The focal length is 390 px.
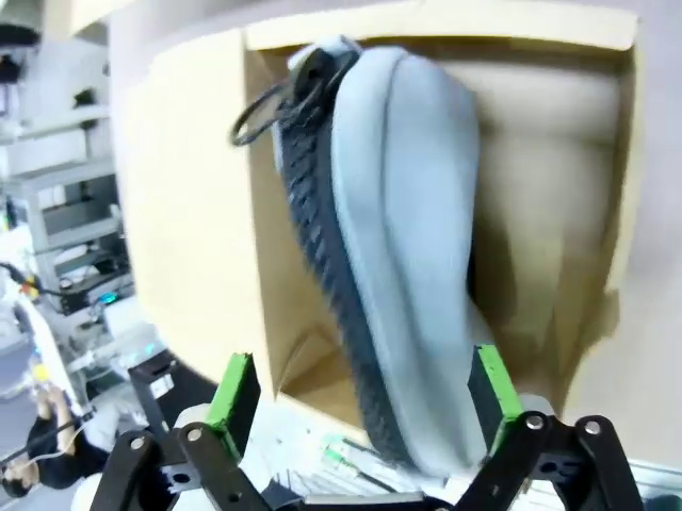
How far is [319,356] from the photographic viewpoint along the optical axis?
0.29 metres

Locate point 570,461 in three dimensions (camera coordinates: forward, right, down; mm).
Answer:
(83, 62, 54)

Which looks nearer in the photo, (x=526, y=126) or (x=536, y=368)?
(x=526, y=126)

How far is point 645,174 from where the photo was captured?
0.541 feet

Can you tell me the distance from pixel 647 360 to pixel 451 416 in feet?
0.49

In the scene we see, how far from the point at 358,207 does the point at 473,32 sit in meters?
0.08

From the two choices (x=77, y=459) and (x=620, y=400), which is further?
(x=77, y=459)

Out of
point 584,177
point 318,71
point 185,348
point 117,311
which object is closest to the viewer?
point 318,71

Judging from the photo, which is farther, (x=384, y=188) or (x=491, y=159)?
(x=491, y=159)

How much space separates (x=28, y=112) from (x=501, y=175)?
15.236 ft

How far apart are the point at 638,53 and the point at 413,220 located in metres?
0.11

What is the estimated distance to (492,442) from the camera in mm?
103

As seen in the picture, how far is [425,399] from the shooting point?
0.16 metres

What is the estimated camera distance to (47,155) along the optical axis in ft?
7.83

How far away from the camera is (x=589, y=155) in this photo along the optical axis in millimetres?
178

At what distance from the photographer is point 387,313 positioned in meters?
0.15

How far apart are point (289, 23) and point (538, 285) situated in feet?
0.67

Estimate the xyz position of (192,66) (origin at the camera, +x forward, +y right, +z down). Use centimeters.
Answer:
(19.6, -8.8, -11.6)

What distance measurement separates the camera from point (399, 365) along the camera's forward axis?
0.15 meters

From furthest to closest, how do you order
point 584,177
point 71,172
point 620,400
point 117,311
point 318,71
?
point 117,311 > point 71,172 > point 620,400 > point 584,177 > point 318,71

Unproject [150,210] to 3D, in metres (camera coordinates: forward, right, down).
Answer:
(0.276, -0.149, -0.042)

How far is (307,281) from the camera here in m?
0.27

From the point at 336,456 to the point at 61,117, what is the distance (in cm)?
194.3
